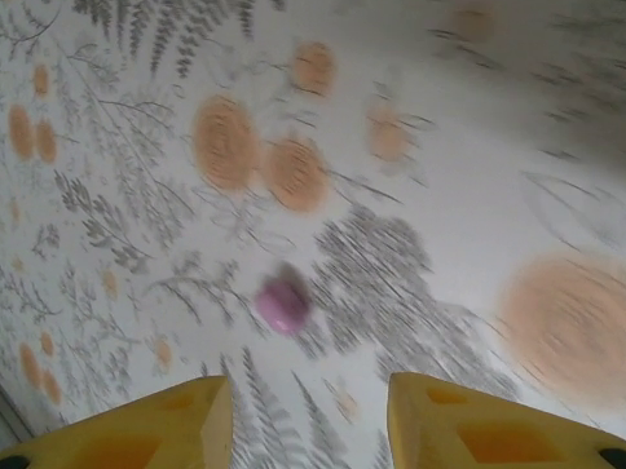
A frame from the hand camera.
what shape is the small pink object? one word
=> Oval
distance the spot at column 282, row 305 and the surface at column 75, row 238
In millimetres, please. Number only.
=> 190
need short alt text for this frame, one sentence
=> A small pink object lies on a white surface printed with orange and grey botanical patterns, with yellow gripper fingers at the bottom.
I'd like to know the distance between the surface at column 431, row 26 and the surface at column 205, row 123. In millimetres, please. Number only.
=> 110
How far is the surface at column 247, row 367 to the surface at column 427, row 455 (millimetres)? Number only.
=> 174
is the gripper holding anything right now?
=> No, it's empty.
